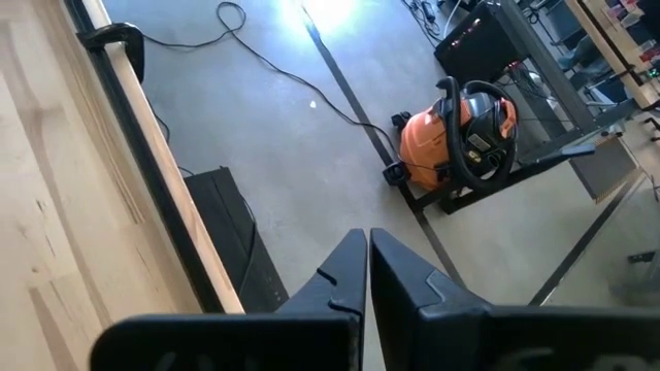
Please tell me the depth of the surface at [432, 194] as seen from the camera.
around 1.74 m
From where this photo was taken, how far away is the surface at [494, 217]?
around 2.21 m
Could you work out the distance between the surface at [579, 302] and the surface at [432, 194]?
around 1.53 m
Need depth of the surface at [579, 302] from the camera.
around 2.31 m
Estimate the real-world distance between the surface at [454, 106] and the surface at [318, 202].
around 0.78 m
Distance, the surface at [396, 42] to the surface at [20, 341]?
around 2.55 m
